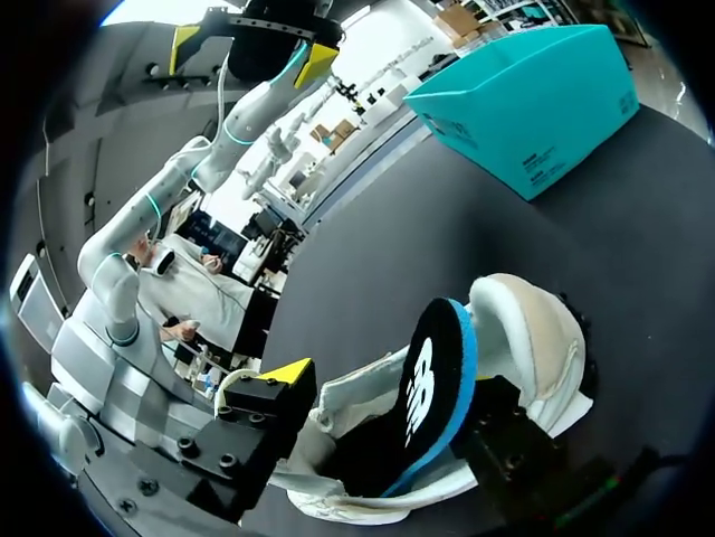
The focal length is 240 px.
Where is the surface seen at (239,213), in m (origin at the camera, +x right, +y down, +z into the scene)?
(-3.185, -1.487, 4.819)

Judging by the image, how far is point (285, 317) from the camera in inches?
23.26

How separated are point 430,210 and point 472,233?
10.9 centimetres

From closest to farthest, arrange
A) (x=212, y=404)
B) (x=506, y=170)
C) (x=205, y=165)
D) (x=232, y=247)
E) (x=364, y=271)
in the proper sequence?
(x=506, y=170), (x=364, y=271), (x=205, y=165), (x=212, y=404), (x=232, y=247)

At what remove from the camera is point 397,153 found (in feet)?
2.220

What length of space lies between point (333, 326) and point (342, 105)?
170.30 inches

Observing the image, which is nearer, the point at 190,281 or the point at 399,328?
the point at 399,328

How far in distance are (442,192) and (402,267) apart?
14.6 cm

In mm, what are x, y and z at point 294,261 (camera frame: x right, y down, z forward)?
(-302, -55, 864)

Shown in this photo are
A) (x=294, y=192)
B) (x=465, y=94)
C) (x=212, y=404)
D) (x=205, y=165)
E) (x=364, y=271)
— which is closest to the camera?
(x=465, y=94)

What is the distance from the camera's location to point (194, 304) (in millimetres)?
946

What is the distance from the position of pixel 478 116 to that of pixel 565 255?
15.0 cm

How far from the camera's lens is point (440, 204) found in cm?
34.5

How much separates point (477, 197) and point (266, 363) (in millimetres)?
574

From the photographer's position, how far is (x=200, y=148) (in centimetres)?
40.0

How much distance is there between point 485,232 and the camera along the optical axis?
0.246 m

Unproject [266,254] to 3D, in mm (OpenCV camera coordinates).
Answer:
(-895, -176, 1825)

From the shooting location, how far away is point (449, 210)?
1.043ft

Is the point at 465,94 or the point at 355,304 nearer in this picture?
the point at 465,94

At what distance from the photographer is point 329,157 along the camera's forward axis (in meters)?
3.952

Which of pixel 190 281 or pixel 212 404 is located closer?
pixel 212 404

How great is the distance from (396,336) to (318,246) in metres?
0.507

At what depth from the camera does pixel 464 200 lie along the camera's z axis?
0.305m
